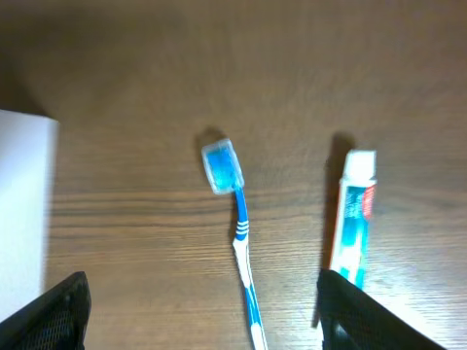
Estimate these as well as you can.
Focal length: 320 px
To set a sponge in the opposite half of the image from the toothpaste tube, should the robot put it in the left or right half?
left
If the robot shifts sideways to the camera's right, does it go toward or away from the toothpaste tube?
toward
